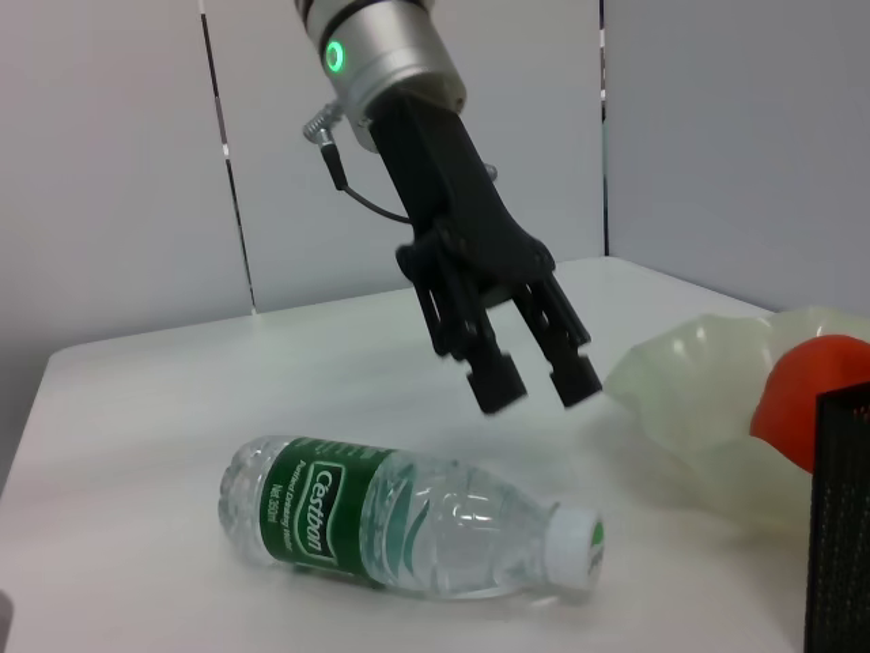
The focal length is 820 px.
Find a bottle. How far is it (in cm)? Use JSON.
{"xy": [396, 517], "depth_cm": 35.4}
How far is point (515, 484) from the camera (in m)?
0.462
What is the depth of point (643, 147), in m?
0.835
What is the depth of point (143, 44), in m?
0.752
